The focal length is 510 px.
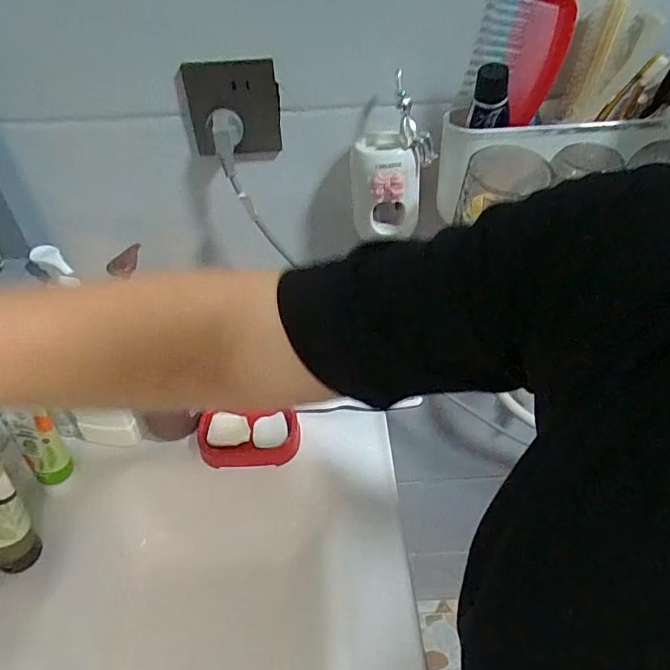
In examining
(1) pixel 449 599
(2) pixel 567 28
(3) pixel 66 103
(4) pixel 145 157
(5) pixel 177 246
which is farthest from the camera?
(1) pixel 449 599

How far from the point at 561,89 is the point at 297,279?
13.78 inches

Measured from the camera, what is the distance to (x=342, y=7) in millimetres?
399

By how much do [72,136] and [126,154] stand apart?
52 mm

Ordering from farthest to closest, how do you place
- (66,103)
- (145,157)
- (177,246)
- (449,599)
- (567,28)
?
(449,599)
(177,246)
(145,157)
(66,103)
(567,28)

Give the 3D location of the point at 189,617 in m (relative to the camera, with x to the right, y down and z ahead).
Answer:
(-0.189, 0.366, 0.658)

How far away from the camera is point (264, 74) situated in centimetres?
47.7

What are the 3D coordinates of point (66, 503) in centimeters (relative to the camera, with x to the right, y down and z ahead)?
(-33.9, 21.2, 64.0)

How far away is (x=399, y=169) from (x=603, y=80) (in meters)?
0.196

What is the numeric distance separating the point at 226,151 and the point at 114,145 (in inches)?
4.85

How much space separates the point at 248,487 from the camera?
0.700 metres

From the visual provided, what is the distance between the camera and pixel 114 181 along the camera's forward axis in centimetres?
56.1

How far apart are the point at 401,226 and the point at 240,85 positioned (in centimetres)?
20.7

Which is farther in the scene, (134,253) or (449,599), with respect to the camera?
(449,599)

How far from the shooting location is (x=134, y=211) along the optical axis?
58.4 cm

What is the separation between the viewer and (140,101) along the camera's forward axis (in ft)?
1.585

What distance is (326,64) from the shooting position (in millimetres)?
486

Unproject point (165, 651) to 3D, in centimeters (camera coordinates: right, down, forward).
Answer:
(-21.3, 39.7, 63.6)

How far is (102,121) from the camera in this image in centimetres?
50.4

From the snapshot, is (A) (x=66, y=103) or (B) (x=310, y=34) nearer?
(B) (x=310, y=34)

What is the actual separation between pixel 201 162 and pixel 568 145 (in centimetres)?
35.7

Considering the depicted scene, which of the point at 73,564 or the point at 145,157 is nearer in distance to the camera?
the point at 145,157

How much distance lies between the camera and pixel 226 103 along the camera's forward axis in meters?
0.481
